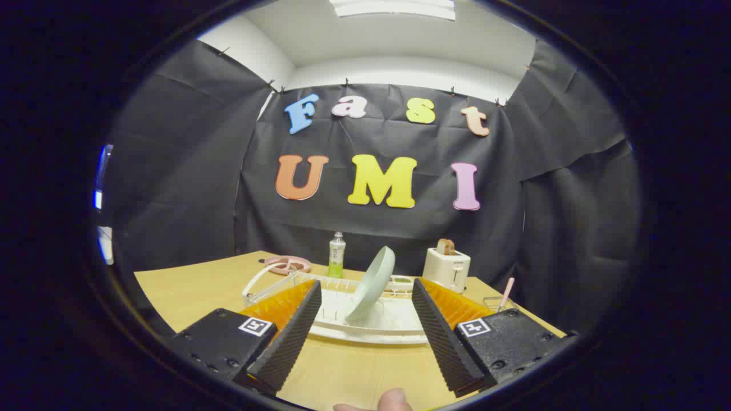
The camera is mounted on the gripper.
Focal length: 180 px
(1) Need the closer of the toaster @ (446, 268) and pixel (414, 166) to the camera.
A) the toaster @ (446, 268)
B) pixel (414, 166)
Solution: A)
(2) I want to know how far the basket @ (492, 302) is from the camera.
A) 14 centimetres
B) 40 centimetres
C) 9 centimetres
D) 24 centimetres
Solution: B)
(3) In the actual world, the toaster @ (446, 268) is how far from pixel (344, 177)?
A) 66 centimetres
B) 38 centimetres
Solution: A)
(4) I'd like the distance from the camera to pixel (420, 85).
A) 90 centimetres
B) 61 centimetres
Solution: A)
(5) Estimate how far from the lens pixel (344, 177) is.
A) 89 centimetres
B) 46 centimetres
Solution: A)
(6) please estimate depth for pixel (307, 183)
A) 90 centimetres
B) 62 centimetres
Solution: A)
